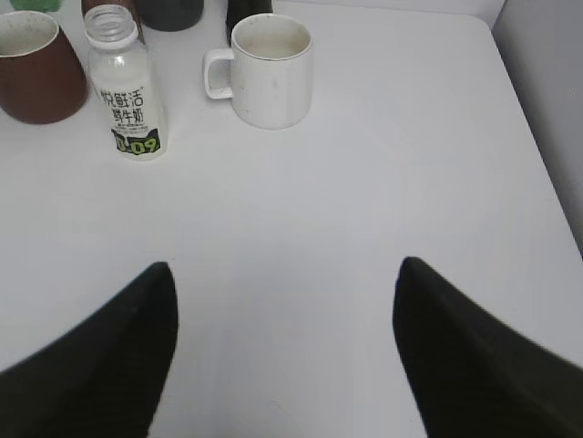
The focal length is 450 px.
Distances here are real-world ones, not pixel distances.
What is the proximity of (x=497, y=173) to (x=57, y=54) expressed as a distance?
44.3 cm

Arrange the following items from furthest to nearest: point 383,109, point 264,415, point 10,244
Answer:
1. point 383,109
2. point 10,244
3. point 264,415

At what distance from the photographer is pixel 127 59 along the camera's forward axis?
0.366m

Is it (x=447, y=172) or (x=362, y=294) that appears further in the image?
(x=447, y=172)

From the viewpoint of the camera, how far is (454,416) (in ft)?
0.285

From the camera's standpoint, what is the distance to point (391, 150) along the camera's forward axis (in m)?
0.461

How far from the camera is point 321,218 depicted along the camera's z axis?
40.7 centimetres

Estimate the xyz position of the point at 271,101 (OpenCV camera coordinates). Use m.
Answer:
(-0.022, -0.101, 0.447)

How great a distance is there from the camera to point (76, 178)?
1.385 feet

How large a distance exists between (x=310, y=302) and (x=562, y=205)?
28.7cm

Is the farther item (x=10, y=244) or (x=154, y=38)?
(x=154, y=38)

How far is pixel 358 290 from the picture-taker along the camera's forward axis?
0.367 m

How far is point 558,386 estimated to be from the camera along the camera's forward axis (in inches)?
2.72

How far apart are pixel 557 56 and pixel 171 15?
445 mm

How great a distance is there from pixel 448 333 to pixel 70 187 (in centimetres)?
40.4

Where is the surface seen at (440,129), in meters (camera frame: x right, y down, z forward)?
(0.158, -0.079, 0.483)

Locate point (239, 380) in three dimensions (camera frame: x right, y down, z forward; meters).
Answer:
(-0.039, 0.127, 0.322)

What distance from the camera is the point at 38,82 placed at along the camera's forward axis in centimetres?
42.6

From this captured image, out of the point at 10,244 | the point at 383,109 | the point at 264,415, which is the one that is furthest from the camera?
the point at 383,109

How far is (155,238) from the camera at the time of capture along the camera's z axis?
38.7 cm

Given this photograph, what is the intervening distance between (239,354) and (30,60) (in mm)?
323

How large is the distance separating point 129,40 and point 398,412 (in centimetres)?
34.7

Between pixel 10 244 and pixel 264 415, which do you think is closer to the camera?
pixel 264 415
